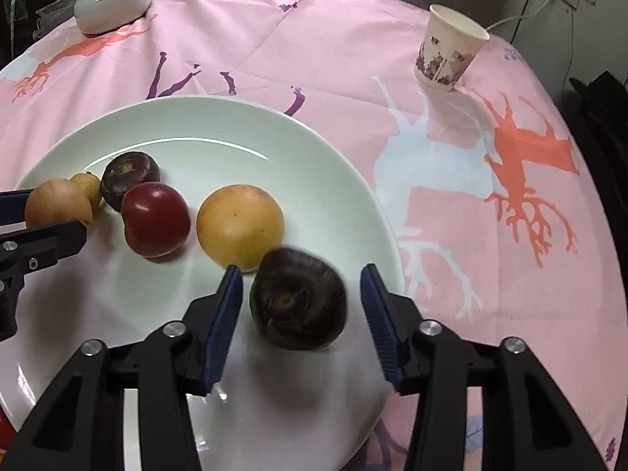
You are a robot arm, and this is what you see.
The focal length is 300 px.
- how wide the dark purple-brown fruit is (centimetres)?
- ~4.2 cm
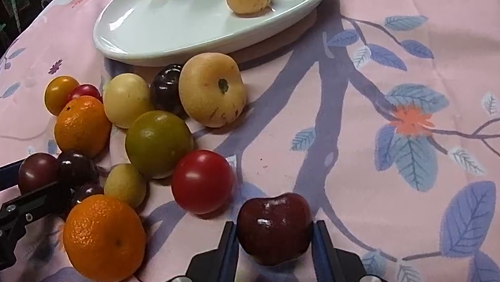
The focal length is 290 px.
- how wide the tomato is (centimetres)?
- ~3.3 cm
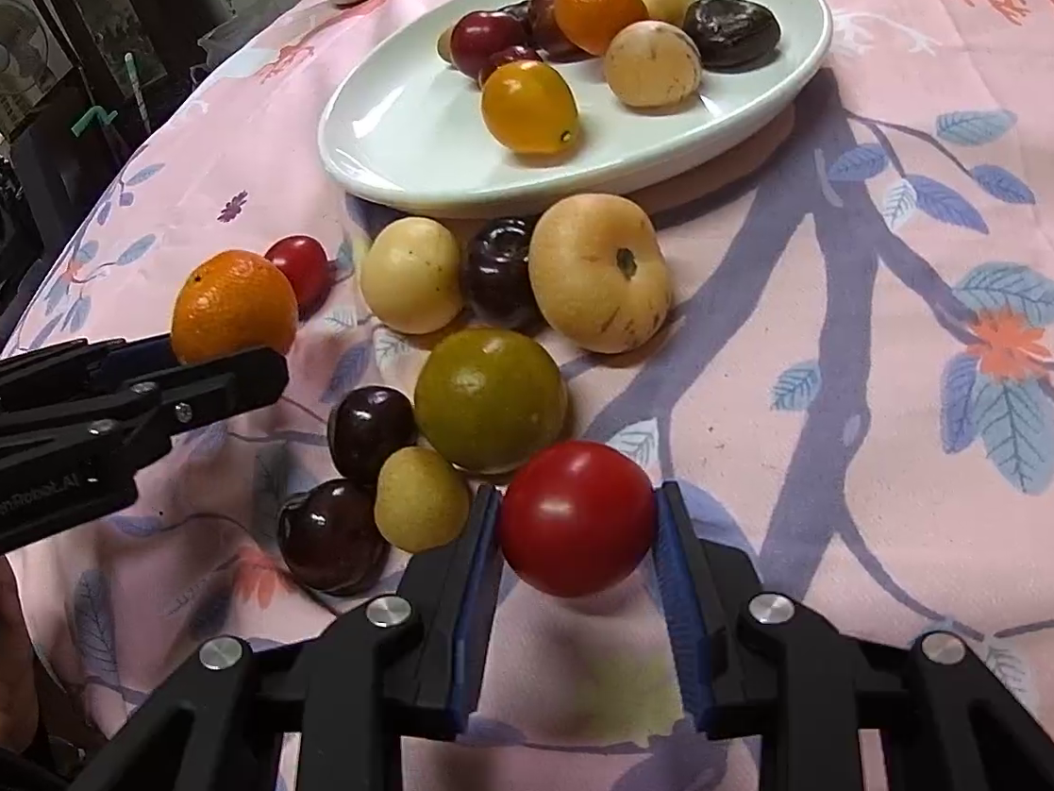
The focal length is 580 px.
- how wide the red tomato is (centimetres)?
- ~3.1 cm
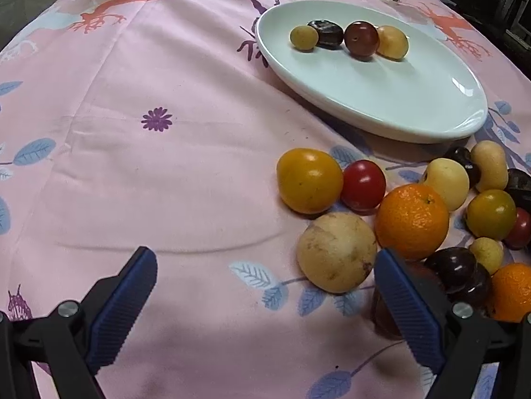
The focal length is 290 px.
- how wide the yellow tomato is (centimetres)?
- ~3.8 cm
